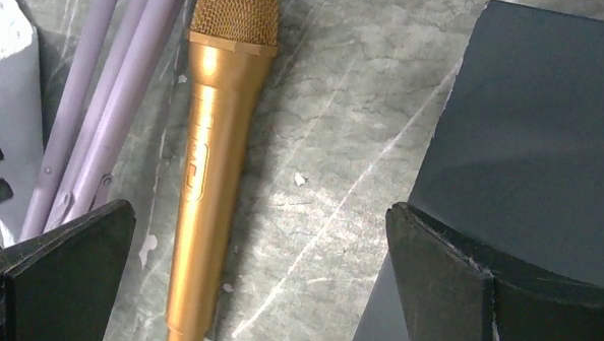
How much more remote from the camera is the surface at x=193, y=51 than the surface at x=542, y=156? (in metres) Round it. Return JSON.
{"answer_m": 0.08}
From the camera's point of view, which is nearer: the surface at x=35, y=242 or the surface at x=344, y=329? Return JSON.
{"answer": "surface at x=35, y=242"}
In this picture, how far from the camera is the surface at x=91, y=148? (in metres) Round it. Return JSON.
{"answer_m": 0.26}
How far does the surface at x=540, y=261 lie from the point of view of this shot? (in metres) Round it. Return JSON.
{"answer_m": 0.15}
Estimate depth: the surface at x=481, y=75. (in metres) Round it. Return JSON.
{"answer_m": 0.15}
Distance between the surface at x=481, y=75 and the surface at x=35, y=242 please
(in metres) Round it. Return JSON.
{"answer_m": 0.14}
